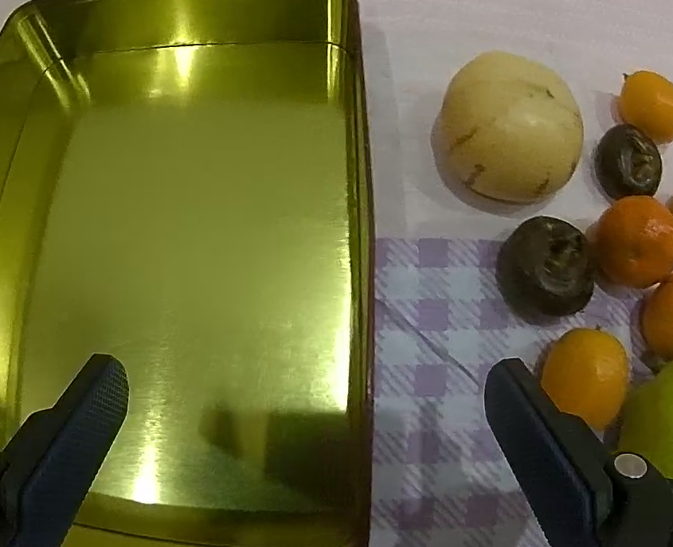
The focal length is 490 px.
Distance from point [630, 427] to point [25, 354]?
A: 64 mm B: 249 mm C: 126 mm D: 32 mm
B
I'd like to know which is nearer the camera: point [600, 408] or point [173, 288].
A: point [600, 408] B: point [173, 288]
A
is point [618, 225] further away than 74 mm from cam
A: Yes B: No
A
